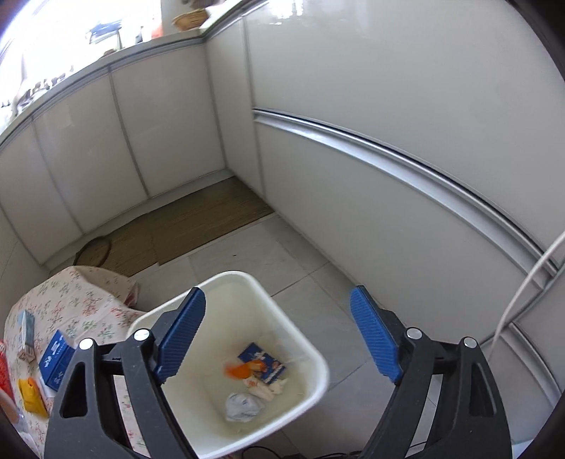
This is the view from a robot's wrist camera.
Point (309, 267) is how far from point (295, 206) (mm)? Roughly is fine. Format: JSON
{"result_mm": 187}
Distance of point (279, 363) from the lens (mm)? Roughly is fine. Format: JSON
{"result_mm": 401}
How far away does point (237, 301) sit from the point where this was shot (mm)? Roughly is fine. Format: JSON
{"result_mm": 333}
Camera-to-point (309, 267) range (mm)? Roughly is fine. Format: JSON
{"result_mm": 632}
